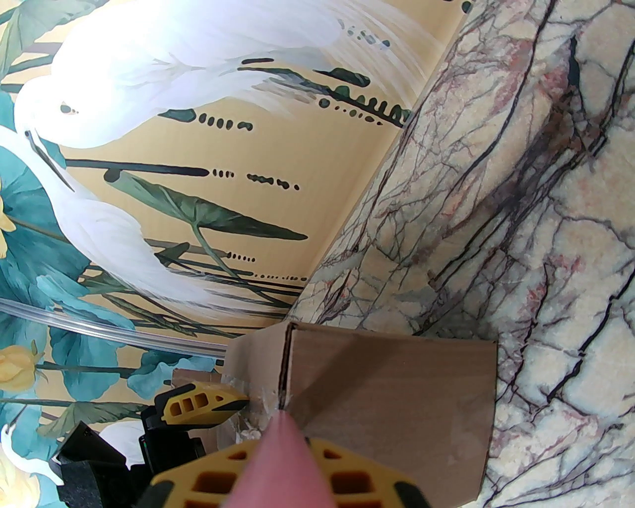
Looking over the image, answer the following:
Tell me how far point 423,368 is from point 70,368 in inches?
37.75

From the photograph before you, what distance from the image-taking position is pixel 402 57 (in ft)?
1.096

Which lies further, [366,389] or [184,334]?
[184,334]

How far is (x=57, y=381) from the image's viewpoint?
72.8 centimetres

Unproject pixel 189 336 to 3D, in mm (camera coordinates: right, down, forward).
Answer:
(-272, 225, 902)

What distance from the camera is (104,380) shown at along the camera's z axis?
0.790 meters

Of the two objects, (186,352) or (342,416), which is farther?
(186,352)

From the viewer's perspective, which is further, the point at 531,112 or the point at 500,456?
the point at 531,112

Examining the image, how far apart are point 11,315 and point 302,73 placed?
3.524ft

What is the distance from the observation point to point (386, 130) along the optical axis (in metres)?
0.422

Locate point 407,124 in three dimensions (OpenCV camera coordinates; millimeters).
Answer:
(159, -174, 389)

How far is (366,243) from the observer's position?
0.440 metres

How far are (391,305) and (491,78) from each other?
0.883ft

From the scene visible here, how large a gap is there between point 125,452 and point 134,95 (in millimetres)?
837

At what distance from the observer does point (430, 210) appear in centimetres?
31.6

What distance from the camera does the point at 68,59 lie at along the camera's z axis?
0.990ft

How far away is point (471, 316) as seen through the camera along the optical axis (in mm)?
239
